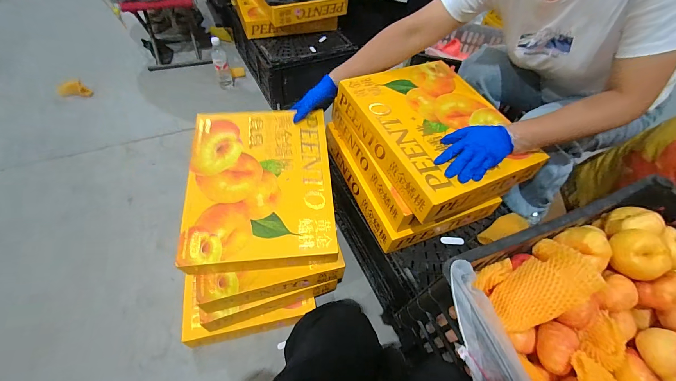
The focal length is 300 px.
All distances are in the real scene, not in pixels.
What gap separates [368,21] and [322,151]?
2.769ft

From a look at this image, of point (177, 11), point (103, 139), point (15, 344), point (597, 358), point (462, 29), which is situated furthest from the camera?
point (177, 11)

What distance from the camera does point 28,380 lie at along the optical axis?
2.481 feet

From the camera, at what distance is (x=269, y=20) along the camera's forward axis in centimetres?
125.8

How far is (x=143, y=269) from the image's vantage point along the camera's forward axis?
91.9 centimetres

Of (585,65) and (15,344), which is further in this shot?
(15,344)

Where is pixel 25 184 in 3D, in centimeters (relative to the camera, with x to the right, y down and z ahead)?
(-113.4, -2.3, 110.3)

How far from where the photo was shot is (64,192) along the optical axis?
3.710 feet

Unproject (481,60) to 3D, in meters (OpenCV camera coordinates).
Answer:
(0.396, -0.359, 0.838)

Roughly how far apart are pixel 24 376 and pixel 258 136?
835 mm

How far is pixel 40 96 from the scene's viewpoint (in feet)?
4.135

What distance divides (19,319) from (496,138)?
1.302 meters

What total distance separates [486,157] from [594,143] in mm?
411

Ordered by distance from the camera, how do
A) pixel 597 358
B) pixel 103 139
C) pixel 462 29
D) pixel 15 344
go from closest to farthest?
pixel 597 358
pixel 15 344
pixel 103 139
pixel 462 29

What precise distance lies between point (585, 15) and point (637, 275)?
505 mm

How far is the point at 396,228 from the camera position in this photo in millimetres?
686

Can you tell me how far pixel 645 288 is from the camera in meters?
0.481

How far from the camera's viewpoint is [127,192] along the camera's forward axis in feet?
3.462

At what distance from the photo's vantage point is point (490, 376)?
0.364m

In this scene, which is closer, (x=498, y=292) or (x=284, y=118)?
(x=498, y=292)

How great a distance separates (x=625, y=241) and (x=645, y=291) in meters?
0.080

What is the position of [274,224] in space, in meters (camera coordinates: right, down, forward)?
(-0.138, 0.075, 0.664)

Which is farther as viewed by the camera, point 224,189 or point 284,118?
point 284,118
